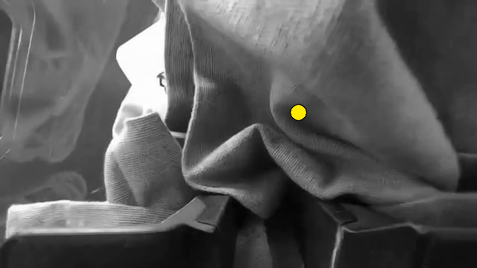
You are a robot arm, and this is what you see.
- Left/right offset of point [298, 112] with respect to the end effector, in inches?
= 0.3 right
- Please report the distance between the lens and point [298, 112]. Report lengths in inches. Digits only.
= 3.0
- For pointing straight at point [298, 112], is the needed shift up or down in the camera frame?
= up
